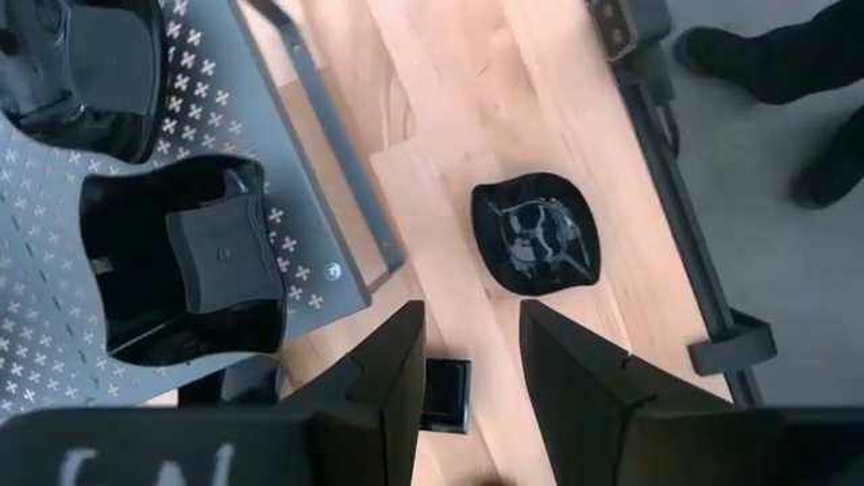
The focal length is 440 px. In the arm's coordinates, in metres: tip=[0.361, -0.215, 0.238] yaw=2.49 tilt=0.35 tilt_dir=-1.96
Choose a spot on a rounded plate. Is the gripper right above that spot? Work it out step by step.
Rounded plate: at (536, 236)
Where the gripper would land: (478, 267)
Offset right in the image ≈ 0.043 m
Offset up in the image ≈ 0.024 m
Image right, in the arm's axes = (cos(yaw), sin(yaw)) = (cos(2.49), sin(2.49)) = (-0.795, 0.606)
Image up, in the arm's axes = (-sin(yaw), cos(yaw)) = (-0.606, -0.795)
Move = offset right × image right + offset up × image up = 0.043 × (-0.795, 0.606) + 0.024 × (-0.606, -0.795) = (-0.049, 0.007) m
Target = tip + move = (0.361, -0.215) + (-0.049, 0.007) = (0.312, -0.208) m
Distance to move = √((-0.049)² + 0.007²) = 0.049 m
Lined up (within 0.02 m)? 0.049 ≥ 0.02, so no
